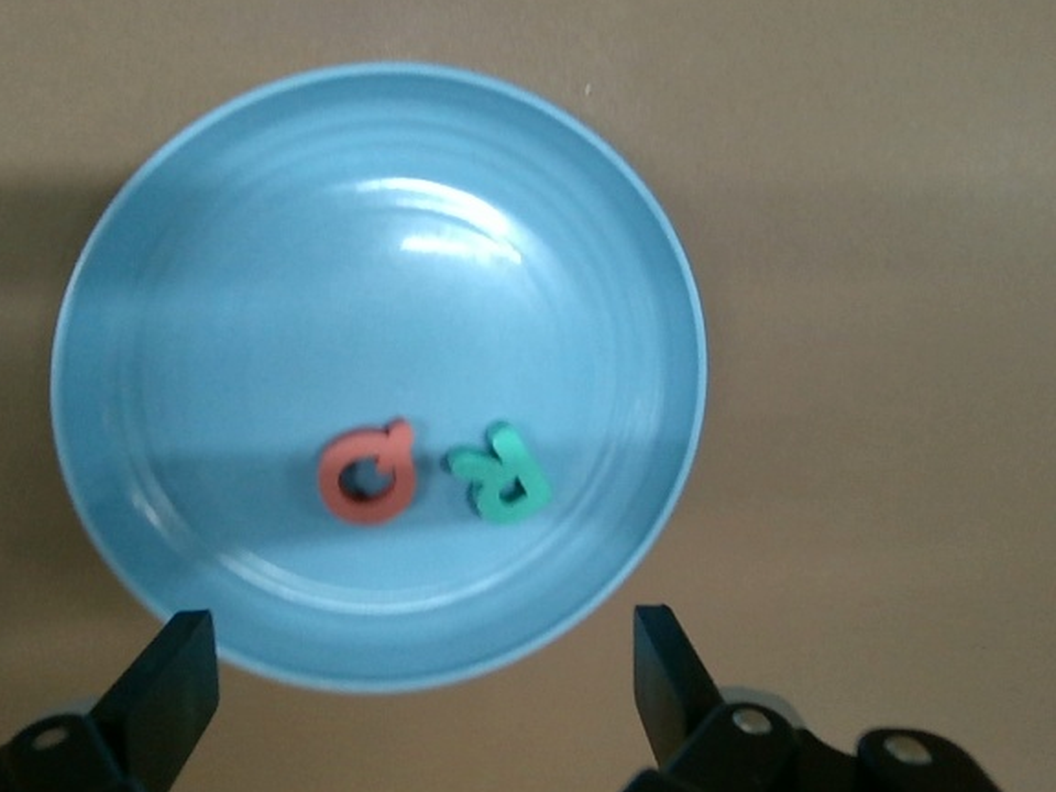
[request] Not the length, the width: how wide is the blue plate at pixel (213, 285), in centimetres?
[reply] Roughly 19.5 centimetres
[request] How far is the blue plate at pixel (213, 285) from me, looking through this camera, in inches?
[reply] Roughly 8.4 inches
